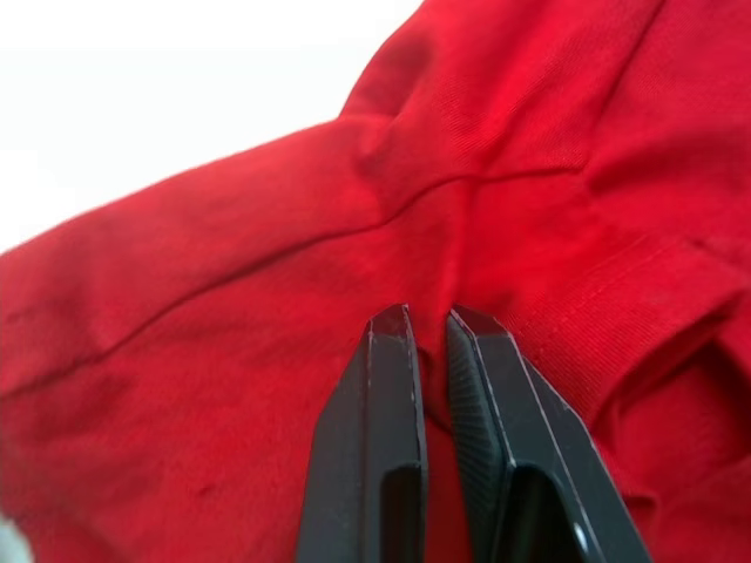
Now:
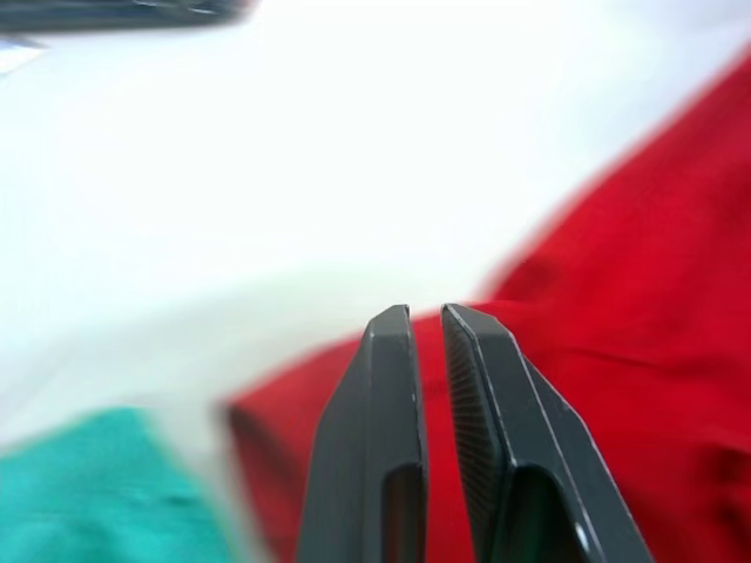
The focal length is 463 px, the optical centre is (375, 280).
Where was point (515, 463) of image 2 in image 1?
on the gripper
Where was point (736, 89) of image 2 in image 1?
out of view
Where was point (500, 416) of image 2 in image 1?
on the gripper
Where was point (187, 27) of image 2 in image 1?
out of view
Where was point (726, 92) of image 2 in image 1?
out of view
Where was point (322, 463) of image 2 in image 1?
on the gripper
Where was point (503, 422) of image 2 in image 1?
on the gripper
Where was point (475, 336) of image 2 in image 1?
on the gripper
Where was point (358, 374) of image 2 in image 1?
on the gripper
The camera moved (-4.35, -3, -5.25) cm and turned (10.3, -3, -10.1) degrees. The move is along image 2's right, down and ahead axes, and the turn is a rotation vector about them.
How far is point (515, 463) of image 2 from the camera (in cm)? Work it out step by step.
Same point in image 1: it moves with the camera, so can't triangulate
Estimated depth ~ 5.8 cm
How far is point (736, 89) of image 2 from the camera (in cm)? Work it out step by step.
Same point in image 1: out of view, so can't triangulate
Estimated depth ~ 26.1 cm
